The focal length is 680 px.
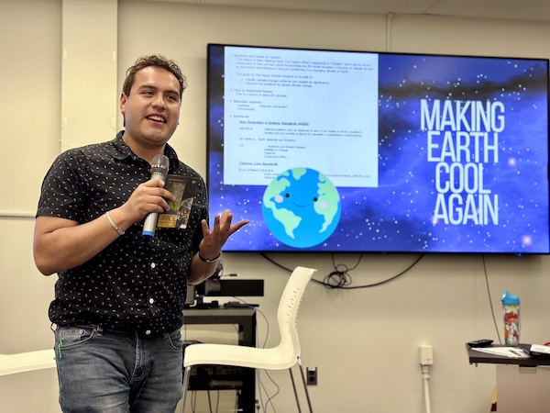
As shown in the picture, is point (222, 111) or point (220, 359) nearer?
point (220, 359)

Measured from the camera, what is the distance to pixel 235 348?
321cm

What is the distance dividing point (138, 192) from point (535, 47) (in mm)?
4006

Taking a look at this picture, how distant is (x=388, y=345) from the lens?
437 centimetres

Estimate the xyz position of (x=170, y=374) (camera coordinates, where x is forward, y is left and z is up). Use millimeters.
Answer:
(1539, 235, -379)

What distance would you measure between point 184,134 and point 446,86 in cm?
170

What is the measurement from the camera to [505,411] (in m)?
2.71

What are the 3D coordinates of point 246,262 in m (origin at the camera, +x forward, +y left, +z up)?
(4.24, 0.18, -0.35)

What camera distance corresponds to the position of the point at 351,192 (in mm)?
4246

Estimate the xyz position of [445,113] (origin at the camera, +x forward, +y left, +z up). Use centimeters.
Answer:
(438, -109, 60)

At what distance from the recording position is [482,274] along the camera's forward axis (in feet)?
14.6

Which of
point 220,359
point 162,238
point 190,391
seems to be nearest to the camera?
point 162,238

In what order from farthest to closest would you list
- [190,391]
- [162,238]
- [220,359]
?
[190,391], [220,359], [162,238]

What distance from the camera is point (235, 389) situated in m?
3.62

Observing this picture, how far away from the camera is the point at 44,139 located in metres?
4.12

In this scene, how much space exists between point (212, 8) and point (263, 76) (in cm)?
57

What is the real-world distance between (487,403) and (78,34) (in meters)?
3.47

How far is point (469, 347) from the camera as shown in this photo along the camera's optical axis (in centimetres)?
294

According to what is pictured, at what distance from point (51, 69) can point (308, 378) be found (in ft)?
8.12

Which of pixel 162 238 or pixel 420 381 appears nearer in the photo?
pixel 162 238

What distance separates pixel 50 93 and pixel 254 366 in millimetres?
2188

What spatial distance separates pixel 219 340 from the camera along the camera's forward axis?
4004 millimetres

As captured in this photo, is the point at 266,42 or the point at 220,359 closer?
the point at 220,359
